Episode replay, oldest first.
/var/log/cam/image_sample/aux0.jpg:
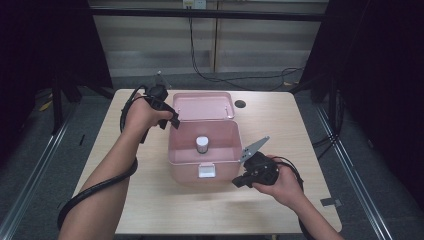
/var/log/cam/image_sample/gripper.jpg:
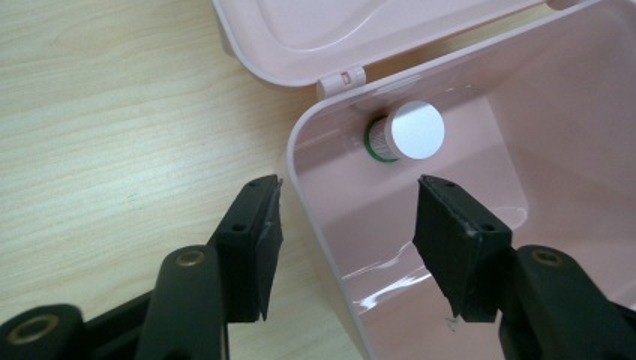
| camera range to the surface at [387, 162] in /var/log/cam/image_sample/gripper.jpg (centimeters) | 27.5 |
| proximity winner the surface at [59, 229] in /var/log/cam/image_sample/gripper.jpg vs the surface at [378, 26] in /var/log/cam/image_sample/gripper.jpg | surface at [378, 26] in /var/log/cam/image_sample/gripper.jpg |
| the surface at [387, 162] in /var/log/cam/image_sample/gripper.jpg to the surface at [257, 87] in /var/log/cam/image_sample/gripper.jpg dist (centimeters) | 12.3 |
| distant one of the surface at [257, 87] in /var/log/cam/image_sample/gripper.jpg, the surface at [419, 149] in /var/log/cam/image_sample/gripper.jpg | surface at [257, 87] in /var/log/cam/image_sample/gripper.jpg |
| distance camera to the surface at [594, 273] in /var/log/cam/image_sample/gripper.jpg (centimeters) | 20.6 |
